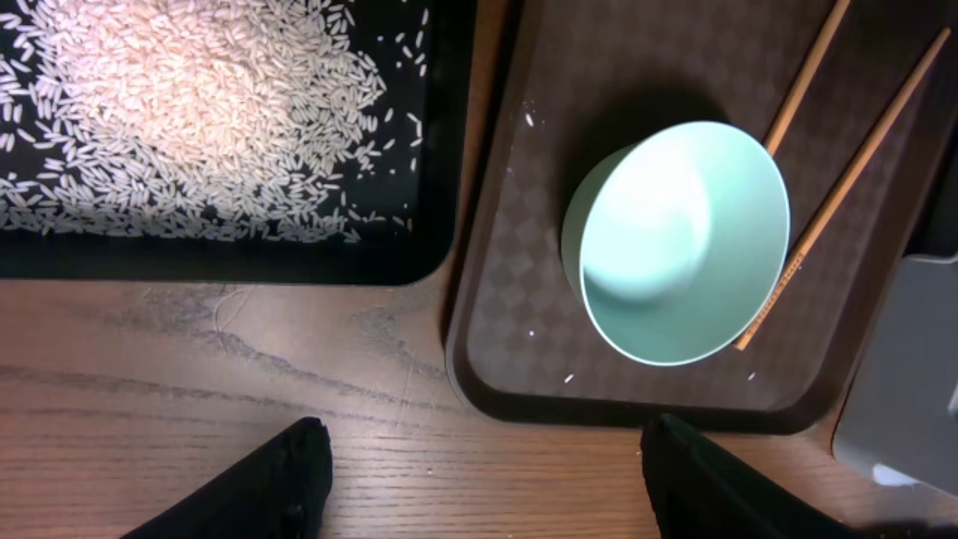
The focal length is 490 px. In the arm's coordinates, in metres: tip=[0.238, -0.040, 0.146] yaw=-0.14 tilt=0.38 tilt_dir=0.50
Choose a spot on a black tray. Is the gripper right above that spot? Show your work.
Black tray: at (386, 261)
Going straight down, the gripper lands at: (397, 292)
Gap right in the picture: about -0.001 m
Gap up in the picture: about 0.008 m
Picture right, in the arm's axes = (cos(yaw), sin(yaw)) = (cos(-0.14), sin(-0.14)) = (0.990, -0.140)
Picture up, in the arm's axes = (-sin(yaw), cos(yaw)) = (0.140, 0.990)
Move = gap right * picture right + gap up * picture up = -0.001 * (0.990, -0.140) + 0.008 * (0.140, 0.990) = (0.000, 0.008) m
Target = tip + move = (0.238, -0.040) + (0.000, 0.008) = (0.238, -0.032) m
Distance to move = sqrt(0.000^2 + 0.008^2) = 0.008 m
Lined up (within 0.02 m)? 0.008 < 0.02, so yes
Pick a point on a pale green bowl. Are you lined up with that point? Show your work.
Pale green bowl: at (677, 216)
Going straight down, the gripper lands at: (397, 292)
Gap right in the picture: about 0.160 m
Gap up in the picture: about 0.024 m
Picture right, in the arm's axes = (cos(yaw), sin(yaw)) = (cos(-0.14), sin(-0.14)) = (0.990, -0.140)
Picture up, in the arm's axes = (-sin(yaw), cos(yaw)) = (0.140, 0.990)
Move = gap right * picture right + gap up * picture up = 0.160 * (0.990, -0.140) + 0.024 * (0.140, 0.990) = (0.162, 0.001) m
Target = tip + move = (0.238, -0.040) + (0.162, 0.001) = (0.400, -0.039) m
Distance to move = sqrt(0.162^2 + 0.001^2) = 0.162 m
Lined up (within 0.02 m)? 0.162 >= 0.02, so no
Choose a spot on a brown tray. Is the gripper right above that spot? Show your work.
Brown tray: at (636, 66)
Going straight down, the gripper lands at: (397, 292)
Gap right in the picture: about 0.129 m
Gap up in the picture: about 0.101 m
Picture right, in the arm's axes = (cos(yaw), sin(yaw)) = (cos(-0.14), sin(-0.14)) = (0.990, -0.140)
Picture up, in the arm's axes = (-sin(yaw), cos(yaw)) = (0.140, 0.990)
Move = gap right * picture right + gap up * picture up = 0.129 * (0.990, -0.140) + 0.101 * (0.140, 0.990) = (0.142, 0.082) m
Target = tip + move = (0.238, -0.040) + (0.142, 0.082) = (0.380, 0.042) m
Distance to move = sqrt(0.142^2 + 0.082^2) = 0.164 m
Lined up (within 0.02 m)? 0.164 >= 0.02, so no
